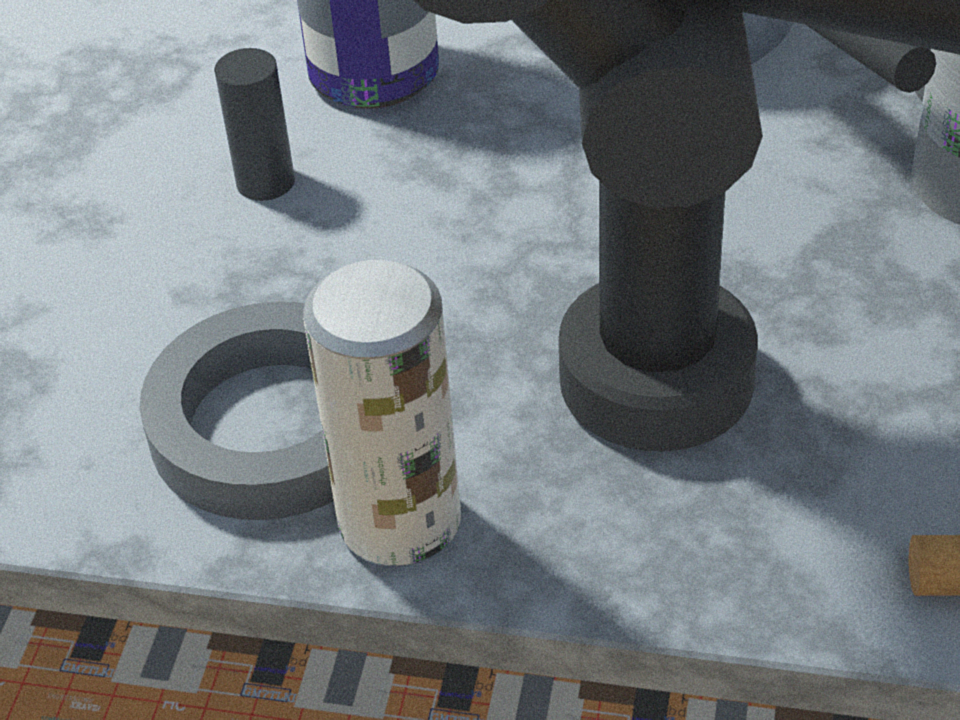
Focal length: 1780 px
(1) I wonder if the can located at (x=385, y=409) is further away from the camera than the cylinder located at (x=255, y=123). Yes or no?
Solution: no
(2) Estimate the distance between the camera and point (x=433, y=84). Give it in centimeters.
Solution: Approximately 98.8 cm.
(3) What's the length of the vector from the can located at (x=385, y=409) to the cylinder located at (x=255, y=123)? Give it in centimeters.
Solution: About 26.2 cm.
(4) Point (x=381, y=397) vs point (x=896, y=221), which is nearer the lens?
Solution: Point (x=381, y=397) is closest.
